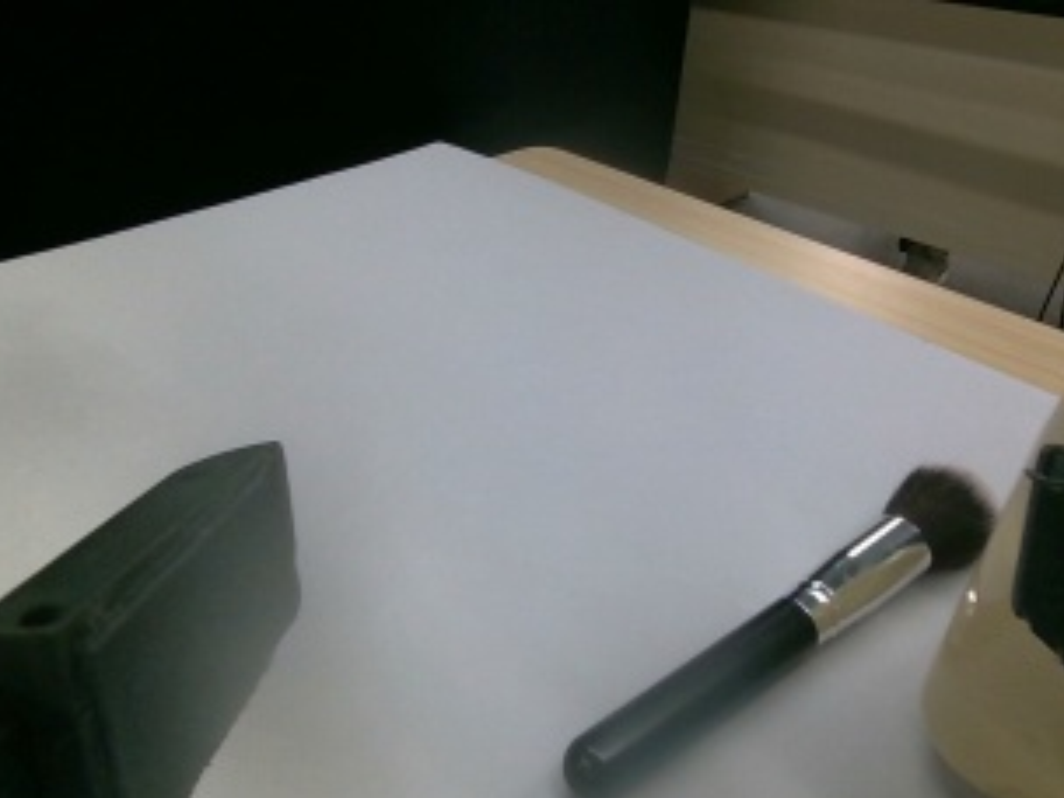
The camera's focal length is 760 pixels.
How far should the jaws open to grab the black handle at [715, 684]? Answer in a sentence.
I'd say 16 millimetres.
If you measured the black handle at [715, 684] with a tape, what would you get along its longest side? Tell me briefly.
around 78 millimetres
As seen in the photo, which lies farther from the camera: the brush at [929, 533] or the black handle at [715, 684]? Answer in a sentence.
It would be the brush.
